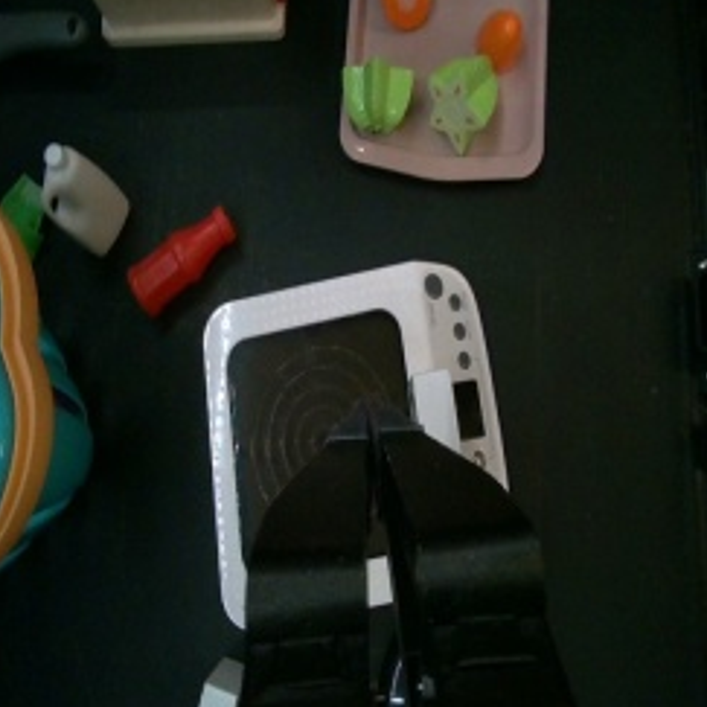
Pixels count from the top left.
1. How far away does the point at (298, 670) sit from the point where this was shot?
6.8 cm
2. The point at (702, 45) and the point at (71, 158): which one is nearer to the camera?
The point at (71, 158)
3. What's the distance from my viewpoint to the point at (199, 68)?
36.4 cm
